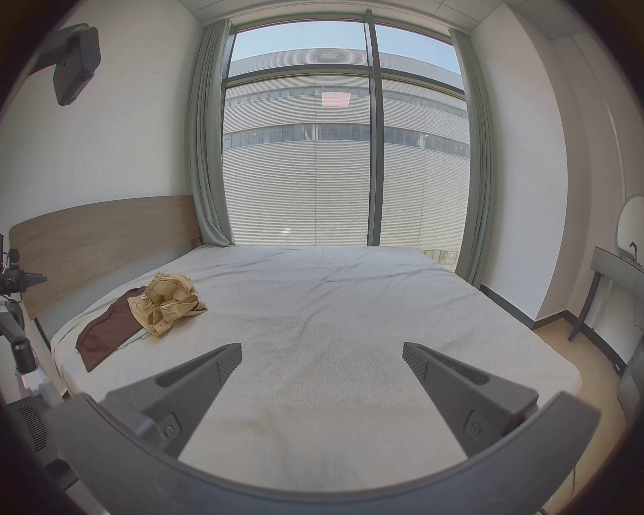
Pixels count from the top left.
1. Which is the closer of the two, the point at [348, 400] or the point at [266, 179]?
the point at [348, 400]
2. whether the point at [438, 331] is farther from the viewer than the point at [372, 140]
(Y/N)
N
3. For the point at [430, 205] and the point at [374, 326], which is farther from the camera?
the point at [430, 205]
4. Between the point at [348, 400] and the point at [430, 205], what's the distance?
~5.3 feet
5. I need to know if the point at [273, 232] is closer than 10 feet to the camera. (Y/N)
Y
